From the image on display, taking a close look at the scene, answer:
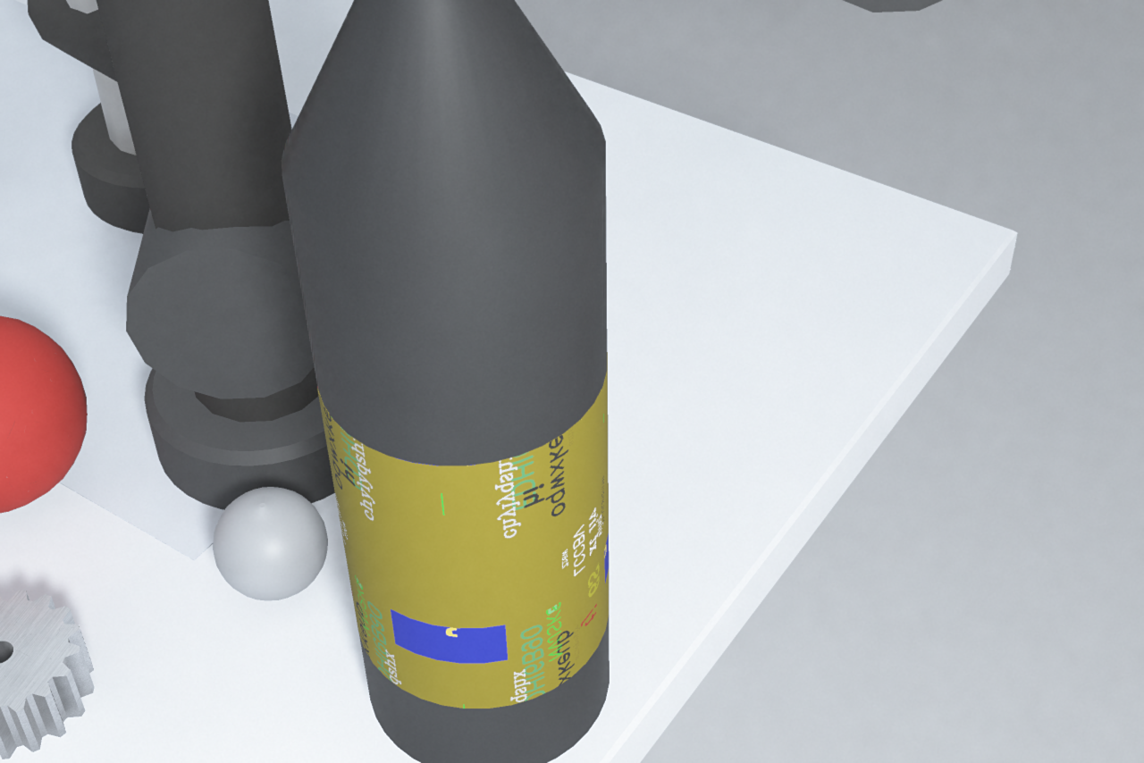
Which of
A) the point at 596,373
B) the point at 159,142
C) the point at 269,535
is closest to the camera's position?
the point at 596,373

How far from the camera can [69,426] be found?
0.654 meters

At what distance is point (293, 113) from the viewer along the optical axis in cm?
88.4

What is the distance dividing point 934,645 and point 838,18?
3.525 feet

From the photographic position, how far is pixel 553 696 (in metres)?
0.564

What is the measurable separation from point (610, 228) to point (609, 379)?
10.6 centimetres

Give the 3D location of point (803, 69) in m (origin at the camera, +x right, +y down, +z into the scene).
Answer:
(0.303, -0.409, 2.207)

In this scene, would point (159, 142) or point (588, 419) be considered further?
point (159, 142)

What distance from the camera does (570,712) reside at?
57.7 centimetres

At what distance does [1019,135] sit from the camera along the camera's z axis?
2089mm

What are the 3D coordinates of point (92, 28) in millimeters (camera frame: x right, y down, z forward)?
(-211, -156, 742)

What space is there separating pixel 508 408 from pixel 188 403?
247 mm

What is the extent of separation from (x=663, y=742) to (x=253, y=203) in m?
0.945

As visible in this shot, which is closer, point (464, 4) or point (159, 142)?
point (464, 4)

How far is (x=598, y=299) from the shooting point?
473 millimetres

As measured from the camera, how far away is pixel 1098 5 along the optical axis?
7.574ft

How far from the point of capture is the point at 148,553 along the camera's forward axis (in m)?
0.662

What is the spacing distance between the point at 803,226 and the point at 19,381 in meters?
0.369

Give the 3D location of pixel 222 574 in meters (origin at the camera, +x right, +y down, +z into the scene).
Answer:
(-0.130, 0.072, 0.626)

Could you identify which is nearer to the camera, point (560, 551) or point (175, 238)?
point (560, 551)

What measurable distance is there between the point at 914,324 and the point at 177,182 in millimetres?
337

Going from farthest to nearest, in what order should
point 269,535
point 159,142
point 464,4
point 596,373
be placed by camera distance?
point 269,535
point 159,142
point 596,373
point 464,4

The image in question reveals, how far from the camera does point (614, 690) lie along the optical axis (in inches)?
23.98
